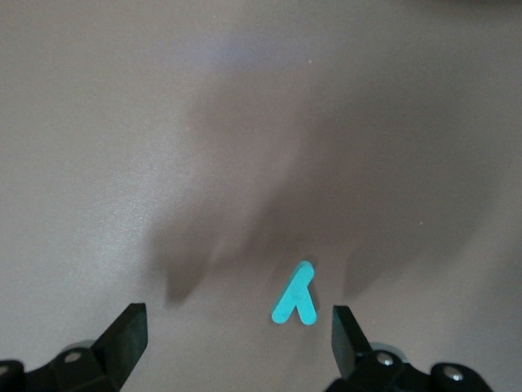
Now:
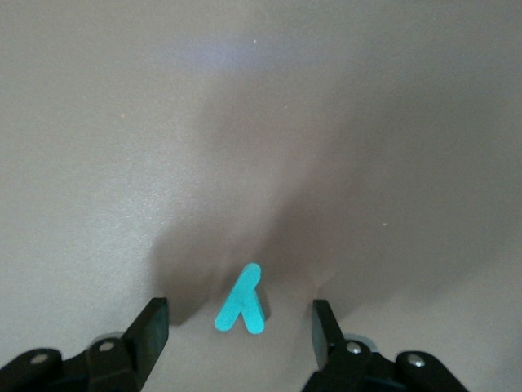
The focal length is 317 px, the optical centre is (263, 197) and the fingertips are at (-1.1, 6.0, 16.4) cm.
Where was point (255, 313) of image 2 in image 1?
[308, 307]
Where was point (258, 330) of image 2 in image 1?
[311, 321]
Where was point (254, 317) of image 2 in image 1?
[308, 310]
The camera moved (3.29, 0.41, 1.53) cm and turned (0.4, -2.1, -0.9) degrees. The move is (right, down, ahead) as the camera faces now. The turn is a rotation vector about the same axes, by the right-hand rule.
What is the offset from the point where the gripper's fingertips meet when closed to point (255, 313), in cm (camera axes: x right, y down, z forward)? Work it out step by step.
Match in image 1: (308, 307)
Lens distortion: small
With the camera's turn undone = (308, 307) rotated by (-0.4, 2.1, 0.9) degrees = (318, 311)
Parallax in x = 318 - 255 = 63 px
Pixels from centre = 318 - 263 = 55 px
Depth = (focal length * move right - pixels from centre * move ahead) / parallax = (317 * 3.29 - 55 * 1.53) / 63 = (1042.93 - 84.15) / 63 = 958.78 / 63 = 15.2 cm
Right of the camera = (x - centre x) * depth / focal length = (255 - 263) * 15.2 / 317 = -0.4 cm
Down from the camera = (y - centre y) * depth / focal length = (313 - 197) * 15.2 / 317 = 5.6 cm
From the fingertips = (right, down, depth) - fingertips = (-0.4, 5.6, 15.2) - (-1.1, 6.0, 16.4) = (0.7, -0.4, -1.2) cm
If I closed now, would that point be between the fingertips? yes
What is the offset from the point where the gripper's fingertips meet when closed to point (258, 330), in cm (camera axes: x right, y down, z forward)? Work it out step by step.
Match in image 1: (311, 321)
Lens distortion: small
With the camera's turn undone = (311, 321) rotated by (-0.4, 2.1, 0.9) degrees = (321, 325)
Parallax in x = 321 - 258 = 63 px
Pixels from centre = 321 - 263 = 58 px
Depth = (focal length * move right - pixels from centre * move ahead) / parallax = (317 * 3.29 - 58 * 1.53) / 63 = (1042.93 - 88.74) / 63 = 954.19 / 63 = 15.1 cm
Right of the camera = (x - centre x) * depth / focal length = (258 - 263) * 15.1 / 317 = -0.2 cm
Down from the camera = (y - centre y) * depth / focal length = (330 - 197) * 15.1 / 317 = 6.3 cm
From the fingertips = (right, down, depth) - fingertips = (-0.2, 6.3, 15.1) - (-1.1, 6.0, 16.4) = (0.9, 0.3, -1.3) cm
If I closed now, would that point be between the fingertips? yes
